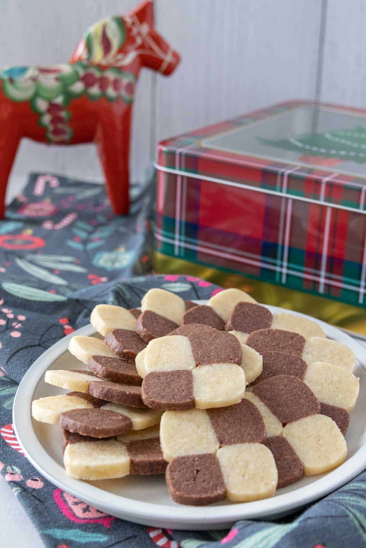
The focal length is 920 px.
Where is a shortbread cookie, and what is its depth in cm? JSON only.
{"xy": [303, 347], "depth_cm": 41.1}
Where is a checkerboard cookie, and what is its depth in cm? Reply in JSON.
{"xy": [90, 402], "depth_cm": 37.8}
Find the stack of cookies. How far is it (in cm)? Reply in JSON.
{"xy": [203, 398], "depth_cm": 35.6}
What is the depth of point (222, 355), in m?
0.38
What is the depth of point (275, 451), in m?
0.36
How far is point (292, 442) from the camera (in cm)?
36.5
